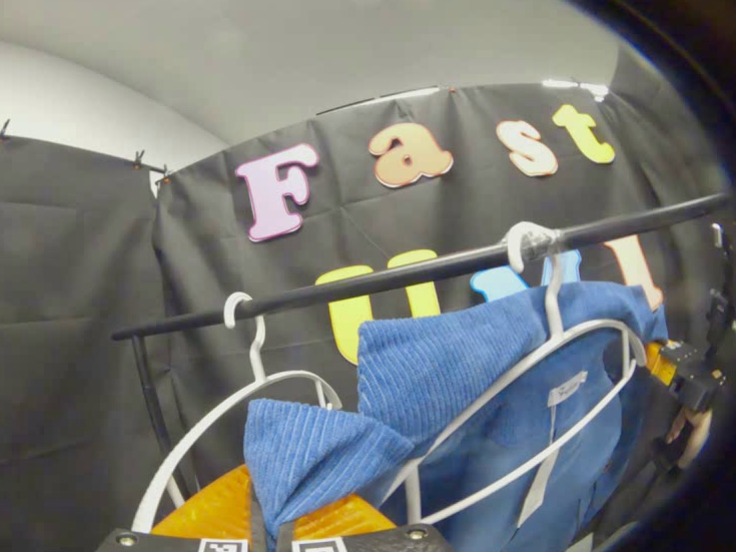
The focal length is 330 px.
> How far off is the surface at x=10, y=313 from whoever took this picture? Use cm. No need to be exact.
Depth: 41 cm.
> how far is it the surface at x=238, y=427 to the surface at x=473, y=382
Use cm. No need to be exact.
The distance is about 85 cm.
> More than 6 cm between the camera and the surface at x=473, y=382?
Yes
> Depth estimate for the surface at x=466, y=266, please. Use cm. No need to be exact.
Its depth is about 24 cm.
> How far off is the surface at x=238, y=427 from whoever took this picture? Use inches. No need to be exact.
Somewhere near 30 in.
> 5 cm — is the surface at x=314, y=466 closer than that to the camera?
No
